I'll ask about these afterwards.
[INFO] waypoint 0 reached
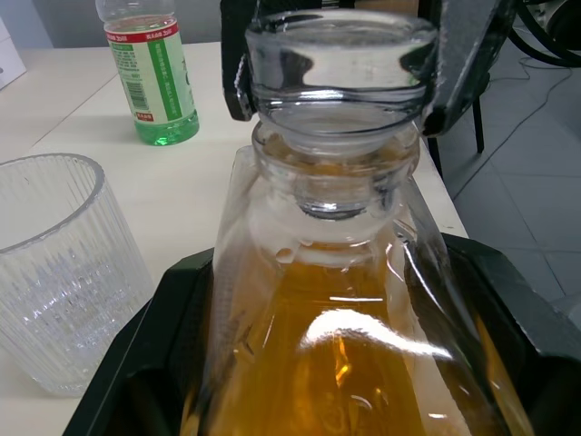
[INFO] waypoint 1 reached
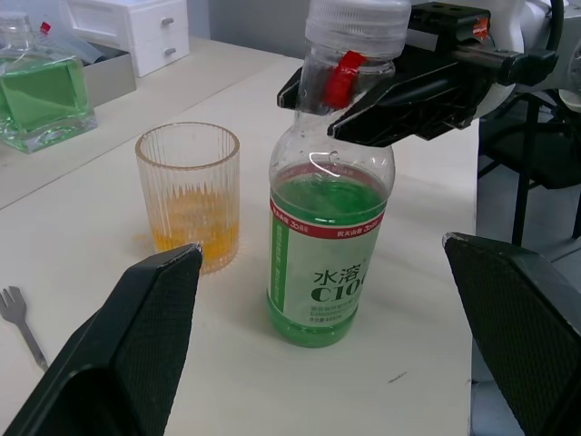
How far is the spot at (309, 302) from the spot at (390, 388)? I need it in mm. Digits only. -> 77
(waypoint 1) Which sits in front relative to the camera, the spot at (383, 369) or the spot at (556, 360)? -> spot at (556, 360)
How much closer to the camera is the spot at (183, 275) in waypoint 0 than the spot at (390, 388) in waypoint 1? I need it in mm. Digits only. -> 149
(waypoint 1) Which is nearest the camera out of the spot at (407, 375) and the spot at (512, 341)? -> spot at (512, 341)
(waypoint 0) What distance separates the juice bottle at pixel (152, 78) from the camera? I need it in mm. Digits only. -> 321
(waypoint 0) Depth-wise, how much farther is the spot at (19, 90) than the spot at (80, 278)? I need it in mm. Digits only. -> 362
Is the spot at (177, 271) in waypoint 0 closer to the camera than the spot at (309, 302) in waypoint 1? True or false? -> True
